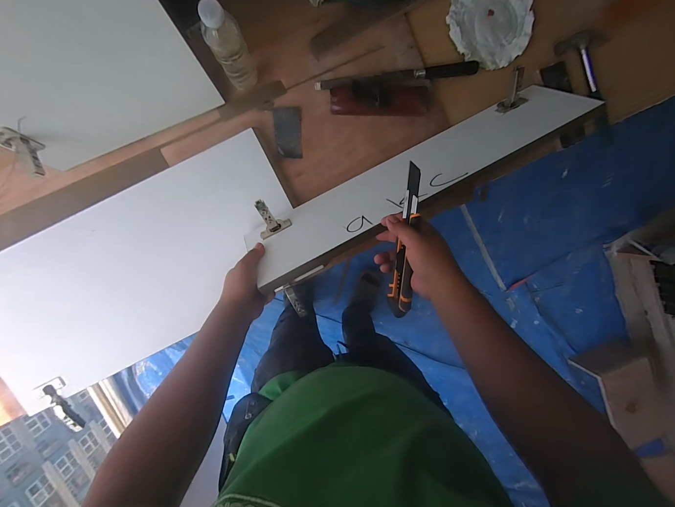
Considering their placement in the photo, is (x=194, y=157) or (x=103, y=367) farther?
(x=103, y=367)

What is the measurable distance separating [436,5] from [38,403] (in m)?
1.160

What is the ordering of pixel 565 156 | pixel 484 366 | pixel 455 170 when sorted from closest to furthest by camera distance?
pixel 484 366 → pixel 455 170 → pixel 565 156

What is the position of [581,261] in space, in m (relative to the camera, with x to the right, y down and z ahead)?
(1.108, 0.037, 1.300)

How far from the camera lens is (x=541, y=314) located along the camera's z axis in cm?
130.6

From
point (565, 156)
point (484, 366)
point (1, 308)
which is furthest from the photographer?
point (565, 156)

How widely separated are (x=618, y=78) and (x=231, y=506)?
1.031m

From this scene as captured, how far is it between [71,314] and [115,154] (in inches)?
13.49

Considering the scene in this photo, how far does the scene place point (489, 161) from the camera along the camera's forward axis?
0.494 meters

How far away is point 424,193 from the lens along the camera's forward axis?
0.483 m

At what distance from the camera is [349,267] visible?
116.6 cm

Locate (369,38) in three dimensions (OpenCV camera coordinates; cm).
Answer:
(6.3, -42.2, 56.2)

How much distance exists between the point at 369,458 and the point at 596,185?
1.578m

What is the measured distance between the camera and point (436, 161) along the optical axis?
1.746 ft

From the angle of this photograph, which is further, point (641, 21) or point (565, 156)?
point (565, 156)

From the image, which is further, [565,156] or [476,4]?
[565,156]

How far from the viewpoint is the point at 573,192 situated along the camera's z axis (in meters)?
1.246

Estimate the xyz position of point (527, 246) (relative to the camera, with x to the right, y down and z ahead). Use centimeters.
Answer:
(84.1, -3.1, 126.8)

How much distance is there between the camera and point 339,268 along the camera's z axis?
4.024ft

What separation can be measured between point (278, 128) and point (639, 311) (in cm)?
176.9

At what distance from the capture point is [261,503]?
20.4 cm

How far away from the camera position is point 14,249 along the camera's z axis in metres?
0.538

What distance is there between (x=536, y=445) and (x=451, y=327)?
142 mm
